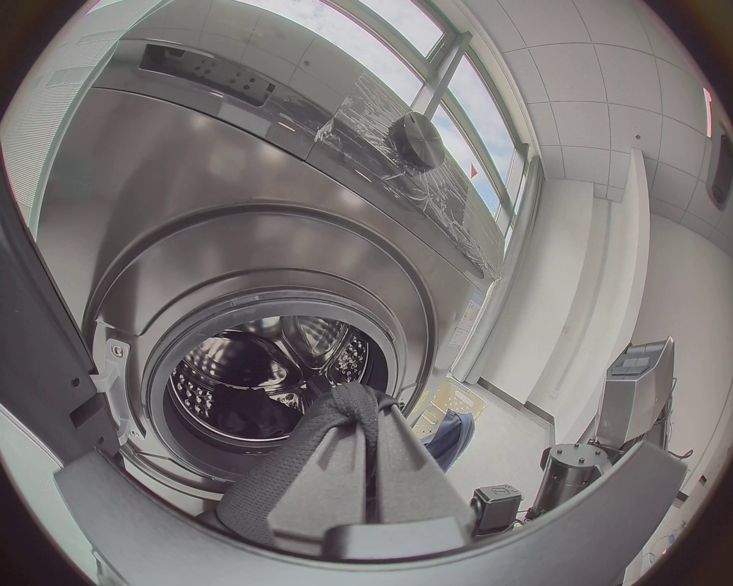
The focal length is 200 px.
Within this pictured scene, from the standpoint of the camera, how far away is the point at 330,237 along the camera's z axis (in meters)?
0.164

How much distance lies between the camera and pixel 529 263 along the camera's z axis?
1890 millimetres

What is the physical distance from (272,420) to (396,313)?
32.1cm

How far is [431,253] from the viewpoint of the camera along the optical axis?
0.225m

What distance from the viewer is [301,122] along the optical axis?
11.1 centimetres

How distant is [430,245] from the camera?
21.9 centimetres

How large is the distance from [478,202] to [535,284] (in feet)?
7.674

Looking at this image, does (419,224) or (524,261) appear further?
(524,261)

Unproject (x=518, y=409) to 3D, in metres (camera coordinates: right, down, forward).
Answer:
(1.689, 1.303, 1.653)

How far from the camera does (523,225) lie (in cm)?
181.7

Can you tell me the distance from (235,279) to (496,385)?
8.655 ft

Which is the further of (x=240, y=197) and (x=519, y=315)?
(x=519, y=315)

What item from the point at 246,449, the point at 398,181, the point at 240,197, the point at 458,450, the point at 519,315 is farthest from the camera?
the point at 519,315

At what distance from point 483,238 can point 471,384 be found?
233.0 cm

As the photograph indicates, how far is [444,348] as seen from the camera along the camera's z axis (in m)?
0.321

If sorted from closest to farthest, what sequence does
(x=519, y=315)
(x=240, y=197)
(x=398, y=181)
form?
(x=240, y=197)
(x=398, y=181)
(x=519, y=315)

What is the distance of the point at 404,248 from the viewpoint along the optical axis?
202 mm

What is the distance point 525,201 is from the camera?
180.8 cm

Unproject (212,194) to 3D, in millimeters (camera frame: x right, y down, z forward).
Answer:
(-103, -65, 104)

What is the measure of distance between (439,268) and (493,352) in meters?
2.355

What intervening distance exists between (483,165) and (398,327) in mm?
1997

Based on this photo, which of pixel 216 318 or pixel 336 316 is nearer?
pixel 216 318

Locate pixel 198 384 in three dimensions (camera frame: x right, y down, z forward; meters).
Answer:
(-0.410, 0.226, 0.367)
